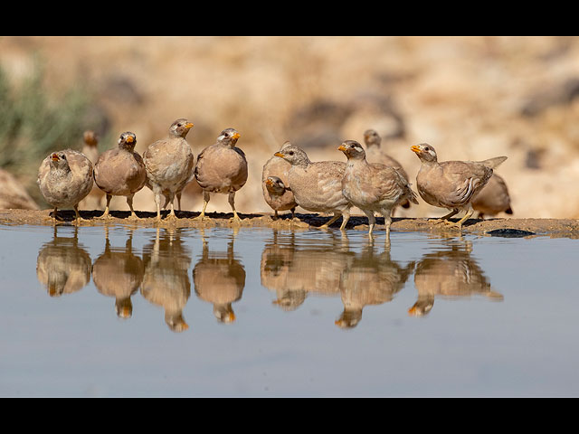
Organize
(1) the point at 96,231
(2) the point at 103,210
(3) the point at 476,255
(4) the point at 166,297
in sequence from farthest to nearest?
(2) the point at 103,210, (1) the point at 96,231, (3) the point at 476,255, (4) the point at 166,297

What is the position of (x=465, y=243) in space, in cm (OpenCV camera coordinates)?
(204, 31, 1066)

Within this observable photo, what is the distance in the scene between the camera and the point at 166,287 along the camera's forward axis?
7207mm

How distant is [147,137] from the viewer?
30047mm

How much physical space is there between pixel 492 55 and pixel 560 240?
2449 cm

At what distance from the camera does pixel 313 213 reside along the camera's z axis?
16.0m

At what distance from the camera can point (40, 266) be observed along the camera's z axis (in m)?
8.20

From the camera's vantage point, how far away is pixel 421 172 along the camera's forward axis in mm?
12633

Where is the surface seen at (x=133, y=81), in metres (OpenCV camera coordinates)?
(-5.66, -4.90, 33.34)

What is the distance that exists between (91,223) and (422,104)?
2148cm

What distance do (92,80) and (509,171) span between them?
15513 millimetres

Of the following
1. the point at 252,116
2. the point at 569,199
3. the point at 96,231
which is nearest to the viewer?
the point at 96,231

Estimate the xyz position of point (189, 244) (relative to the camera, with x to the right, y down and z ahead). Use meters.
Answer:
(-1.09, 0.30, 10.07)

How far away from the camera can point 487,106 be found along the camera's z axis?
31141 millimetres

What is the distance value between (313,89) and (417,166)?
8566 millimetres

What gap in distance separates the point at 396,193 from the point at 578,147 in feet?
60.9

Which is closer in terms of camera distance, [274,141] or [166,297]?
[166,297]

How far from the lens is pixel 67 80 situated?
31672 mm

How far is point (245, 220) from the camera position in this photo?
13047 millimetres

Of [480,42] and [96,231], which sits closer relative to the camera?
[96,231]

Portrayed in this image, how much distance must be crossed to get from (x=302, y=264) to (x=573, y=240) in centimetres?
418

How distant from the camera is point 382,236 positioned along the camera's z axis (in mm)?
11367

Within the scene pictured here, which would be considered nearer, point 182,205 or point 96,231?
point 96,231
